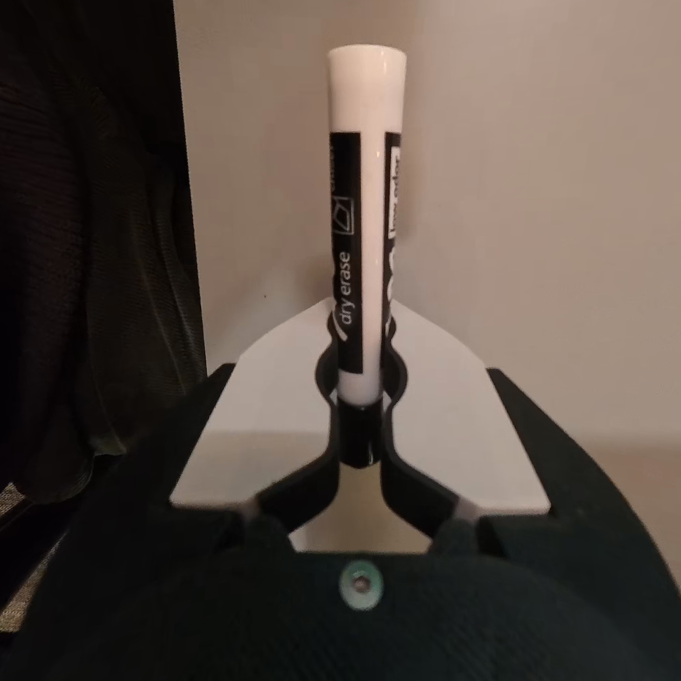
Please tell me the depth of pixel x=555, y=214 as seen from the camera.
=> 155 mm
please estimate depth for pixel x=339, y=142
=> 87 mm
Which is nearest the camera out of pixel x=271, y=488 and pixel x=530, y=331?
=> pixel x=271, y=488
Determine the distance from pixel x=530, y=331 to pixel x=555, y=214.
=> 53 mm
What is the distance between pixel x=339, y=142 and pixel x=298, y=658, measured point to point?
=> 94 mm
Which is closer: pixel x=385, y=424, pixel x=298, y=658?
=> pixel x=298, y=658
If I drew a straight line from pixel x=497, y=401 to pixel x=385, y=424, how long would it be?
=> 27 mm
